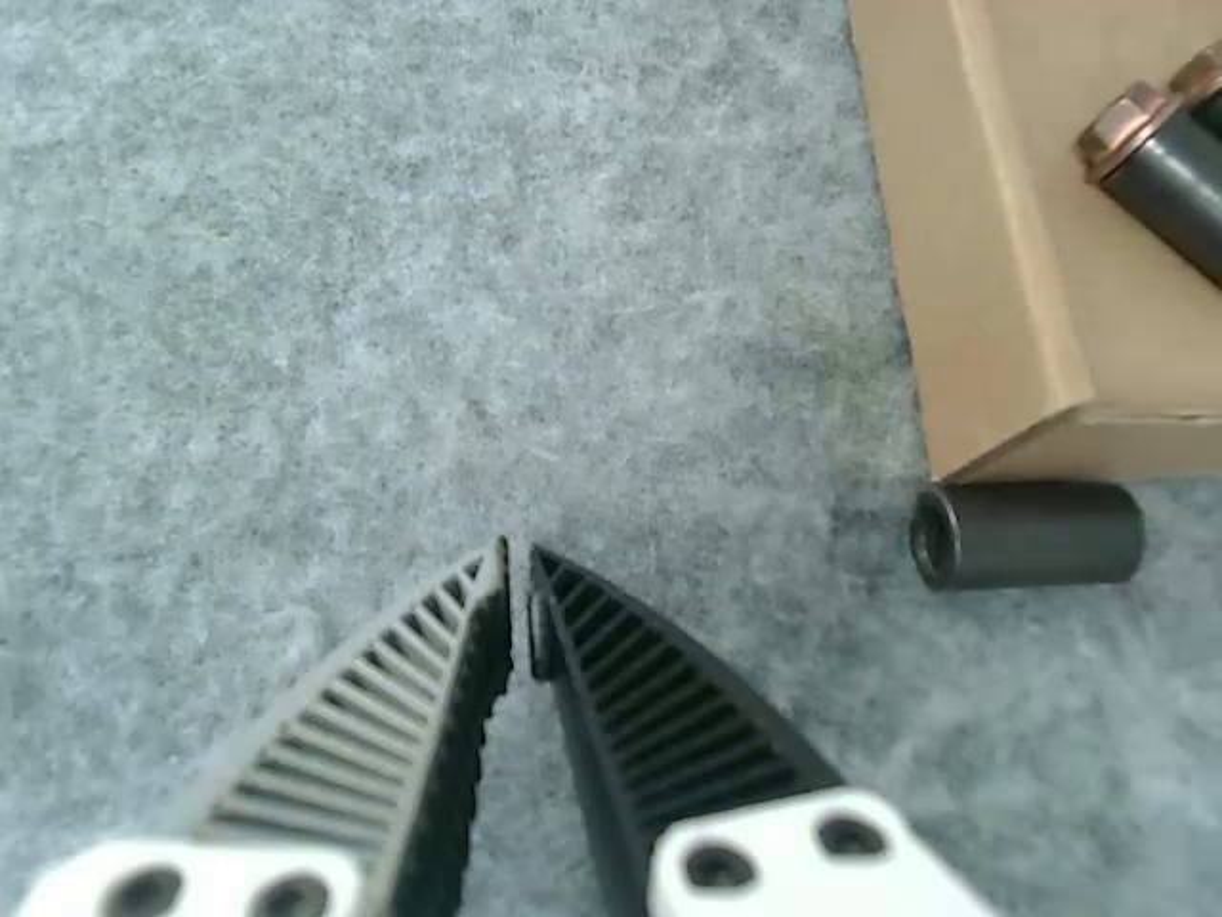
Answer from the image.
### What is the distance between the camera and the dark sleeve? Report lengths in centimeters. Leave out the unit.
13.4

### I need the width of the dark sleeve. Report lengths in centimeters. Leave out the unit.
1.6

